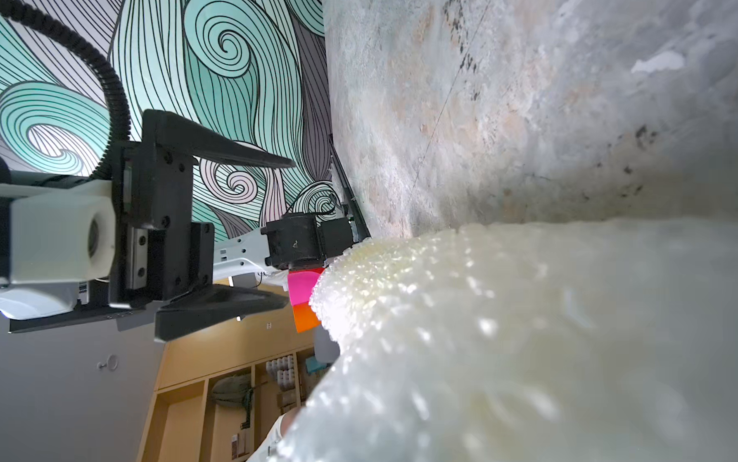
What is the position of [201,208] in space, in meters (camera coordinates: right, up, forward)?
(-0.448, 0.058, 0.780)

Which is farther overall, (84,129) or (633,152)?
(84,129)

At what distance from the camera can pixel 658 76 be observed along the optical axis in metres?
0.068

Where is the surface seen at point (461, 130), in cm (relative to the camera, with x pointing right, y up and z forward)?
(5.3, 5.3, 15.5)

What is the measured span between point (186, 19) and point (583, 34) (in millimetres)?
682

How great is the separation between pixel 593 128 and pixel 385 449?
4.19 inches

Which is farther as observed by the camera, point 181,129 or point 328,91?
point 328,91

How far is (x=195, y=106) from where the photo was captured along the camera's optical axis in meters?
0.623

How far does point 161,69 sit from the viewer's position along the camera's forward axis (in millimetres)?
572

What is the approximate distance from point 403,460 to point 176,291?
0.210m

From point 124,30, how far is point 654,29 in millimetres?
748

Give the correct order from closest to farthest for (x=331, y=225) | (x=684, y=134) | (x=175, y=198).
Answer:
(x=684, y=134), (x=175, y=198), (x=331, y=225)

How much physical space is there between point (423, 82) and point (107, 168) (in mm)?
209

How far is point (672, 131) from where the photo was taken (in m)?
0.067

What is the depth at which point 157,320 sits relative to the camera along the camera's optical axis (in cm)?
19.0

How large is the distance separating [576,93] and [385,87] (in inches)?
7.82

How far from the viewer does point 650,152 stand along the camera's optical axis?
7.2 centimetres

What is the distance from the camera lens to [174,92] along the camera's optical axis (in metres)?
0.599

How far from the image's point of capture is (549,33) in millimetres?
95

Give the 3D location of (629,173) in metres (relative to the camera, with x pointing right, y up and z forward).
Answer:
(0.078, 0.016, 0.078)

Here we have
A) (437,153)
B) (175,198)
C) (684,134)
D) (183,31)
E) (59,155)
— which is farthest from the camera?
(59,155)

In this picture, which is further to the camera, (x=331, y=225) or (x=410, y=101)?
(x=331, y=225)

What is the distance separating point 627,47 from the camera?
73mm
